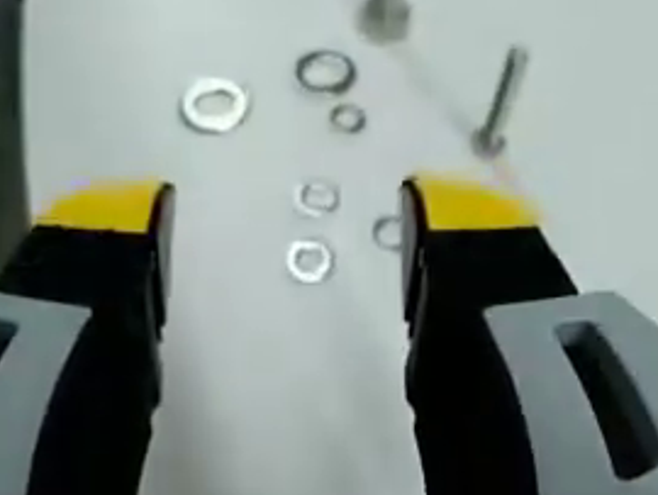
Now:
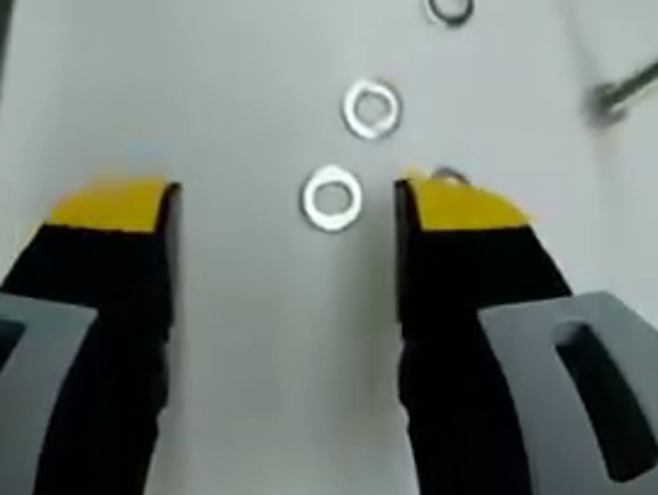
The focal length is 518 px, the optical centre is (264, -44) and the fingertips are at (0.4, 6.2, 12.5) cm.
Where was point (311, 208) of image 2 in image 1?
[294, 269]
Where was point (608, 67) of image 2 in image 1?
[476, 115]
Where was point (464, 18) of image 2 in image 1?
[361, 125]
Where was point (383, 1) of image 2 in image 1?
[299, 130]
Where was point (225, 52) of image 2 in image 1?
[198, 191]
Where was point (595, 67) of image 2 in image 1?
[468, 119]
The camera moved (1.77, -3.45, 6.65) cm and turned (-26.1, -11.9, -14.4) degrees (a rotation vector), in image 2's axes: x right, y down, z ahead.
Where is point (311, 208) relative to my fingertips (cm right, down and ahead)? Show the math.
Same point in image 1: (294, 269)
Lens distortion: too large to triangulate
Depth: about 13.6 cm
Right of the camera: about 1.3 cm
Down from the camera: about 7.2 cm
Offset = (right, down, depth) - fingertips = (1.3, 7.2, 13.6) - (0.4, 6.2, 12.5) = (0.9, 1.0, 1.1) cm
Would closing now pinch that exact spot? maybe
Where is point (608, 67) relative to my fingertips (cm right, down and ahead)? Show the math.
Same point in image 1: (476, 115)
Lens distortion: too large to triangulate
Depth: about 15.7 cm
Right of the camera: about 12.6 cm
Down from the camera: about 4.1 cm
Offset = (right, down, depth) - fingertips = (12.6, 4.1, 15.7) - (0.4, 6.2, 12.5) = (12.2, -2.1, 3.2) cm
Would closing now pinch that exact spot? no
